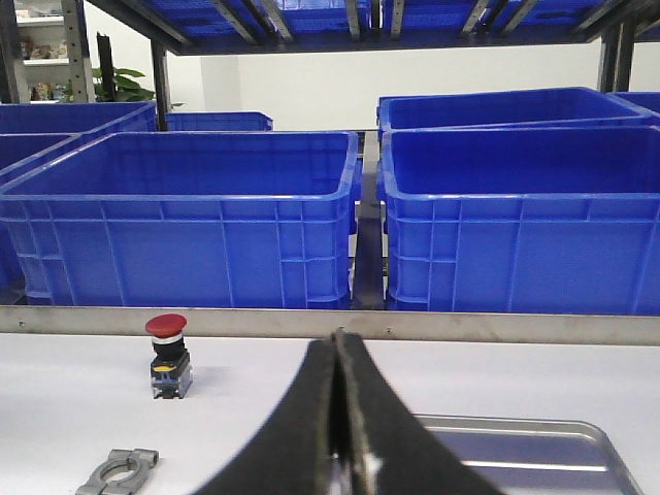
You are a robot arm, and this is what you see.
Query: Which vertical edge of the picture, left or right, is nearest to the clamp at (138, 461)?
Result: left
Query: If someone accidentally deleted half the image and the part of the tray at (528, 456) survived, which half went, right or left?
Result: left
